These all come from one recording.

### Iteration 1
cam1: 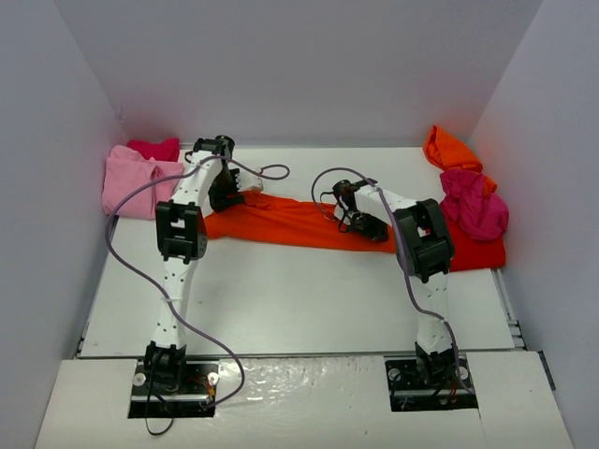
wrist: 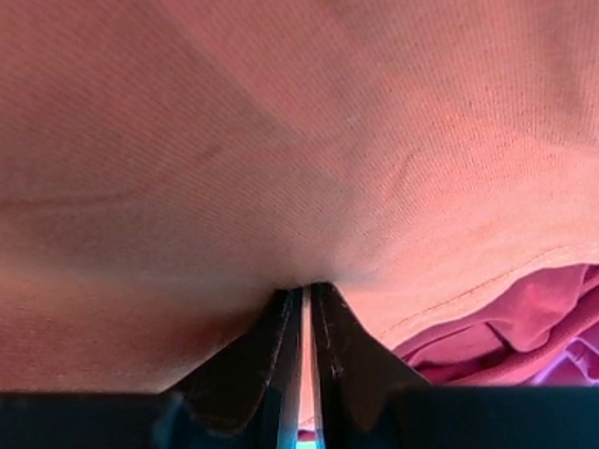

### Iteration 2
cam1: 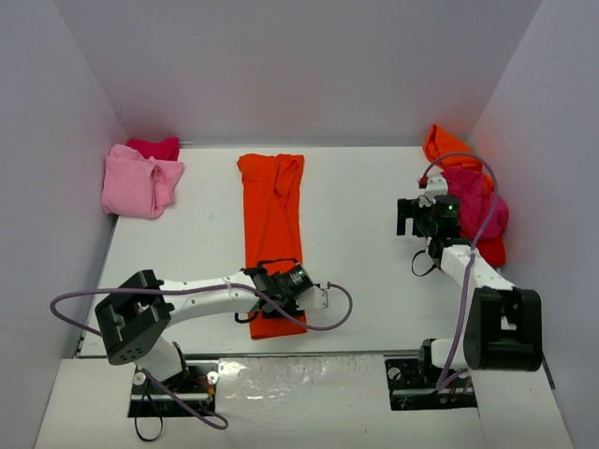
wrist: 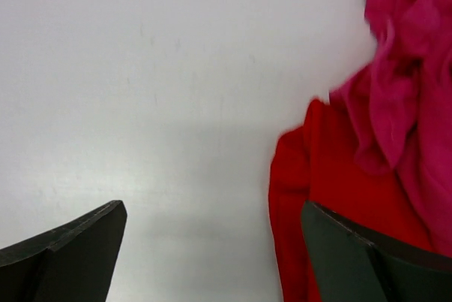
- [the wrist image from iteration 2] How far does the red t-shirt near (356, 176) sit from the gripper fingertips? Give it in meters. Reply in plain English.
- From the end effector fingertips to the red t-shirt near (356, 176) it is 0.13 meters.
